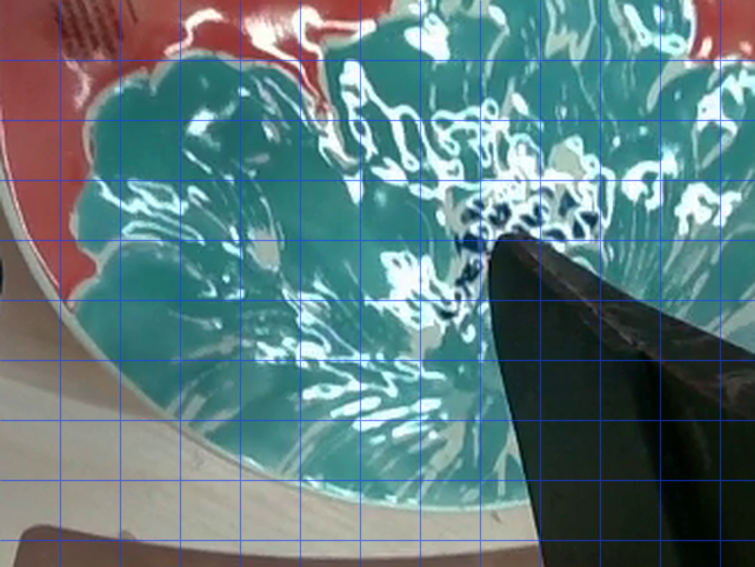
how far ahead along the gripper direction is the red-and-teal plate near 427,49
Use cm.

7.0 cm

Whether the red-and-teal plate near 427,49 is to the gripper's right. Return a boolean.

True

